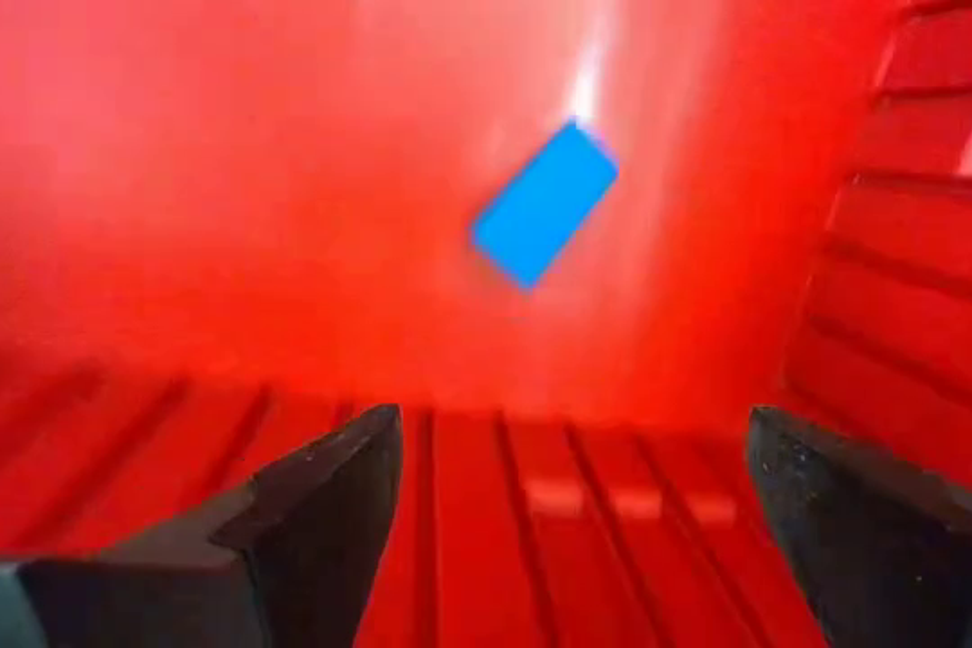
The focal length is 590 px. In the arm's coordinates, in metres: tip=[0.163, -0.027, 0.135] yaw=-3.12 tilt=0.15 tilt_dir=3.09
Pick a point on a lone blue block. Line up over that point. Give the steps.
Lone blue block: pixel (546, 204)
Going straight down, the gripper lands at: (500, 262)
Gap right in the image ≈ 0.018 m
Gap up in the image ≈ 0.023 m
Image right, in the arm's axes = (cos(yaw), sin(yaw)) = (cos(-3.12), sin(-3.12)) = (-1.000, -0.022)
Image up, in the arm's axes = (-sin(yaw), cos(yaw)) = (0.022, -1.000)
Move = gap right * image right + gap up * image up = 0.018 * (-1.000, -0.022) + 0.023 * (0.022, -1.000) = (-0.017, -0.023) m
Goal = tip + move = (0.163, -0.027) + (-0.017, -0.023) = (0.146, -0.050) m
Length of the move = sqrt((-0.017)^2 + (-0.023)^2) = 0.029 m
Lined up before moving (within 0.02 m)? 0.029 >= 0.02, so no
